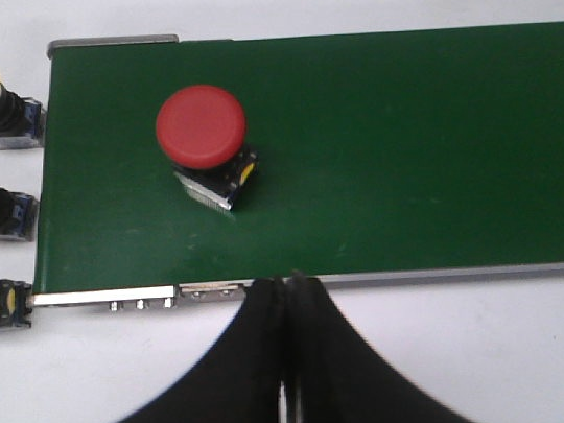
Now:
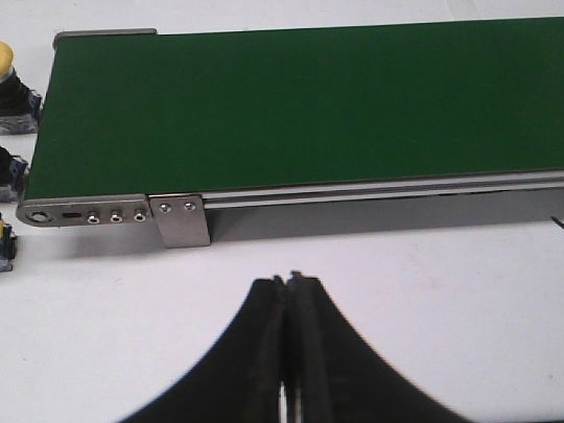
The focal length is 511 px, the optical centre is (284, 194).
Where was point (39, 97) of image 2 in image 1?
[38, 105]
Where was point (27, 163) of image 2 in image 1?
[34, 198]
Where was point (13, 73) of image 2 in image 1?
[2, 93]
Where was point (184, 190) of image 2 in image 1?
[221, 279]
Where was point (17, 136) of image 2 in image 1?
[18, 151]
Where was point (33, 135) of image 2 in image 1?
[37, 149]
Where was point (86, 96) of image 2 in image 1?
[94, 139]
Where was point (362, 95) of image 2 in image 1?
[438, 137]
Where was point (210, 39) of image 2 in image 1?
[244, 47]
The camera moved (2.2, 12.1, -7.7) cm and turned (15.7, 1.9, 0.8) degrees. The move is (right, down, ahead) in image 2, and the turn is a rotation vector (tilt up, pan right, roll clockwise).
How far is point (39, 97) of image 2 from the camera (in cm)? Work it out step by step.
Match in image 1: (38, 105)
Lens distortion: small
With the camera's turn undone = (38, 105) rotated by (-15.7, -1.9, -0.8) degrees = (19, 249)
Parallax in y = 249 − 97 = 152 px
Pixels from centre = 249 − 194 = 55 px
Depth = (focal length × move down − pixels from centre × move ahead) / parallax = (511 × 12.1 − 55 × (-7.7)) / 152 = (6183.1 − (-423.5)) / 152 = 6606.6 / 152 = 43.5 cm
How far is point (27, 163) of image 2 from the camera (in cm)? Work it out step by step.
Match in image 1: (34, 198)
Lens distortion: small
With the camera's turn undone = (34, 198) rotated by (-15.7, -1.9, -0.8) degrees = (2, 347)
Parallax in y = 347 − 163 = 184 px
Pixels from centre = 347 − 194 = 153 px
Depth = (focal length × move down − pixels from centre × move ahead) / parallax = (511 × 12.1 − 153 × (-7.7)) / 184 = (6183.1 − (-1178.1)) / 184 = 7361.2 / 184 = 40.0 cm
